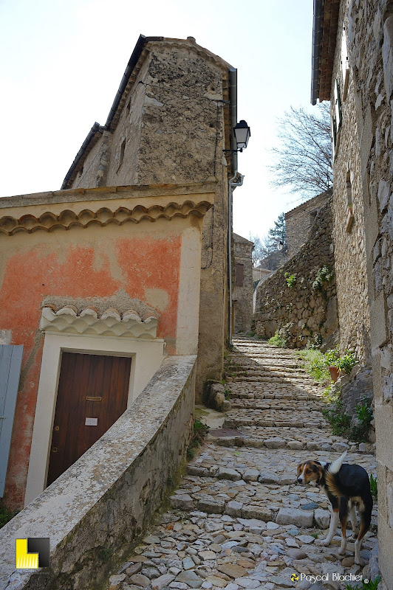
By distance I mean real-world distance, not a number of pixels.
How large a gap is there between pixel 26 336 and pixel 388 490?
14.5 feet

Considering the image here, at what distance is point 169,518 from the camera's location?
342cm

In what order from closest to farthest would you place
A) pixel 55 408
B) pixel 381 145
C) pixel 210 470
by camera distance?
1. pixel 381 145
2. pixel 210 470
3. pixel 55 408

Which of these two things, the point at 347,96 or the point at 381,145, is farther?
the point at 347,96

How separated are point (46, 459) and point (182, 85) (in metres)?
7.79

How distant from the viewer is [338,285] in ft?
35.8

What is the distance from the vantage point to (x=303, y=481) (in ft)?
9.57

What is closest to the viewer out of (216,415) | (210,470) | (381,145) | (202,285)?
(381,145)

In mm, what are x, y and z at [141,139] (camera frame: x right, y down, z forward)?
(-1118, -3159, 8320)

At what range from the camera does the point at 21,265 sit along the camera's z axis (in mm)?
5371

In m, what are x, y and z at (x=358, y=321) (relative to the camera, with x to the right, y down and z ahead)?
(3.15, 0.52, 7.95)

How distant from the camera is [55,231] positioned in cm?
544

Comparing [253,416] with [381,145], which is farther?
[253,416]

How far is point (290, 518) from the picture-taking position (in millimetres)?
3420

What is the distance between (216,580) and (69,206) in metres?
4.38

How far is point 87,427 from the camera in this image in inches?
201

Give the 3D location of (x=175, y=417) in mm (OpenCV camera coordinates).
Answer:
(-201, 1172, 3902)

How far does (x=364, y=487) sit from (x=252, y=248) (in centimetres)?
2268

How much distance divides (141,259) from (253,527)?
326cm

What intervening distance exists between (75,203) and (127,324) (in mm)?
1740

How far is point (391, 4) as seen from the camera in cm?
204

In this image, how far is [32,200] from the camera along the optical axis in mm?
5340

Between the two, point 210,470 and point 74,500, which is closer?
point 74,500
